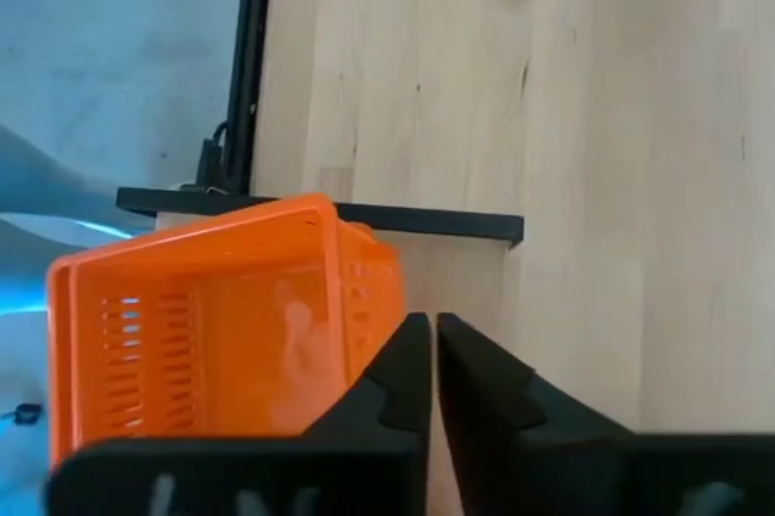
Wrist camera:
The orange basket near column 228, row 316 lies ahead of the gripper tips, along the gripper axis, by 107 mm.
From the hand's current position, the orange basket near column 228, row 316 is to the left.
